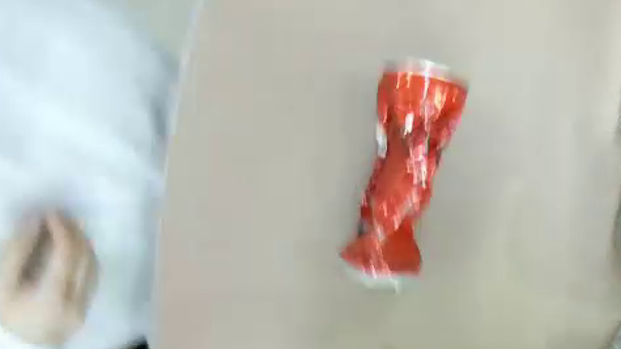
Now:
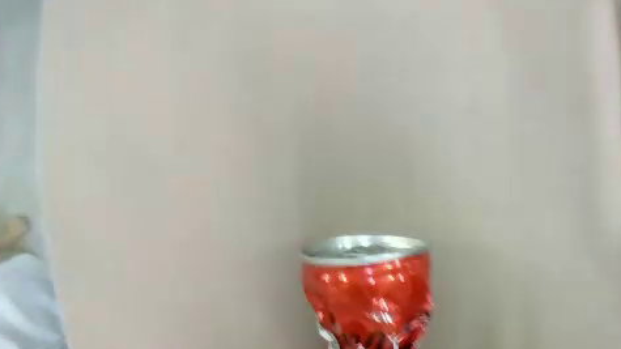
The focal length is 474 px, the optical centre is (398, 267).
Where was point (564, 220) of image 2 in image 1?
[567, 116]
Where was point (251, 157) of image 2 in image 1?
[363, 18]
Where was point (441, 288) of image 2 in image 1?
[468, 137]
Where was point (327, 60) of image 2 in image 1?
out of view
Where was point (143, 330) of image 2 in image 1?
[243, 118]
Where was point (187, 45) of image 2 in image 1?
out of view
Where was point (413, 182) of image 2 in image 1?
[467, 60]
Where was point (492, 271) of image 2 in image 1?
[507, 136]
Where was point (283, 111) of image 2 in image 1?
out of view
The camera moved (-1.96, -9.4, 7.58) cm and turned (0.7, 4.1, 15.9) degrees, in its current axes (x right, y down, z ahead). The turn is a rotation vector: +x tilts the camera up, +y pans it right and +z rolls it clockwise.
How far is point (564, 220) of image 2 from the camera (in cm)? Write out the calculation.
Match in image 1: (567, 116)
Lens distortion: too large to triangulate
Depth: about 21.2 cm
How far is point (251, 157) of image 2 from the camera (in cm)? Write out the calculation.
Match in image 1: (363, 18)
Lens distortion: too large to triangulate
Depth: about 20.0 cm
